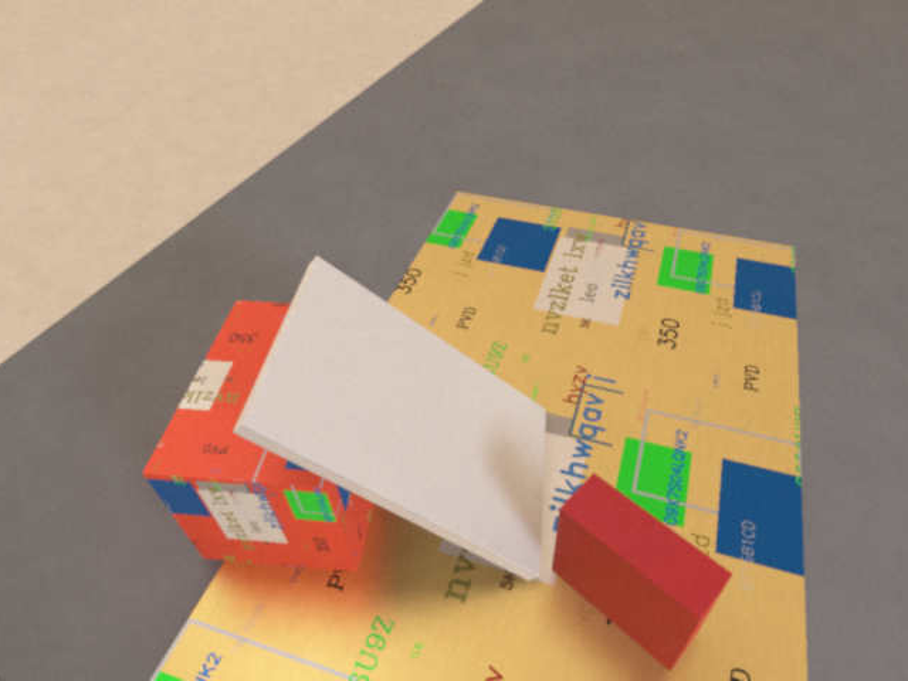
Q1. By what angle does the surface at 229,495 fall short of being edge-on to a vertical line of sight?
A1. 0 deg

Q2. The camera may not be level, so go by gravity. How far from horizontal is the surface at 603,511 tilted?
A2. 0 deg

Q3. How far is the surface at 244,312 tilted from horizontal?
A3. 0 deg

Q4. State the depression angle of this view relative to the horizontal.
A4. 45 deg

